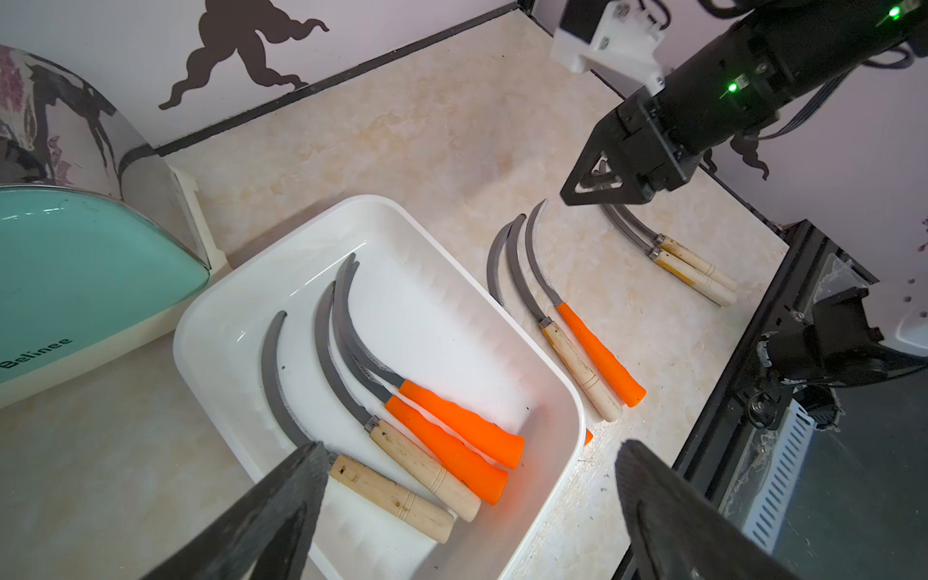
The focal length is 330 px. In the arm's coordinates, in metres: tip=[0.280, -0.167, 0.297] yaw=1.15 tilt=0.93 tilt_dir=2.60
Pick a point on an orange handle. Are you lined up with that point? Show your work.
Orange handle: at (485, 478)
Where the gripper would land, going straight down: (425, 450)
Error right in the picture ≈ 0.062 m
Error up in the picture ≈ -0.024 m
Picture right, in the arm's axes = (cos(yaw), sin(yaw)) = (cos(1.15), sin(1.15)) = (0.408, 0.913)
Picture up, in the arm's axes = (-sin(yaw), cos(yaw)) = (-0.913, 0.408)
Move = error right × picture right + error up × picture up = 0.062 × (0.408, 0.913) + (-0.024) × (-0.913, 0.408) = (0.047, 0.047) m
New position = tip + move = (0.280, -0.167) + (0.047, 0.047) = (0.327, -0.120) m
Length of the move = √(0.047² + 0.047²) = 0.066 m
Lined up (within 0.02 m)? 0.066 ≥ 0.02, so no
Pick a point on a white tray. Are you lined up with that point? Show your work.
White tray: at (430, 321)
Where the gripper would land, going straight down: (425, 450)
Error right in the picture ≈ 0.000 m
Error up in the picture ≈ 0.134 m
Picture right, in the arm's axes = (cos(yaw), sin(yaw)) = (cos(1.15), sin(1.15)) = (0.408, 0.913)
Picture up, in the arm's axes = (-sin(yaw), cos(yaw)) = (-0.913, 0.408)
Move = error right × picture right + error up × picture up = 0.000 × (0.408, 0.913) + 0.134 × (-0.913, 0.408) = (-0.122, 0.055) m
New position = tip + move = (0.280, -0.167) + (-0.122, 0.055) = (0.158, -0.112) m
Length of the move = √((-0.122)² + 0.055²) = 0.134 m
Lined up (within 0.02 m)? 0.134 ≥ 0.02, so no
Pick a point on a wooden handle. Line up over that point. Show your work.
Wooden handle: at (597, 391)
Where the gripper would land, going straight down: (425, 450)
Error right in the picture ≈ 0.204 m
Error up in the picture ≈ 0.059 m
Picture right, in the arm's axes = (cos(yaw), sin(yaw)) = (cos(1.15), sin(1.15)) = (0.408, 0.913)
Picture up, in the arm's axes = (-sin(yaw), cos(yaw)) = (-0.913, 0.408)
Move = error right × picture right + error up × picture up = 0.204 × (0.408, 0.913) + 0.059 × (-0.913, 0.408) = (0.029, 0.210) m
New position = tip + move = (0.280, -0.167) + (0.029, 0.210) = (0.309, 0.043) m
Length of the move = √(0.029² + 0.210²) = 0.212 m
Already lined up (within 0.02 m)? 0.212 ≥ 0.02, so no
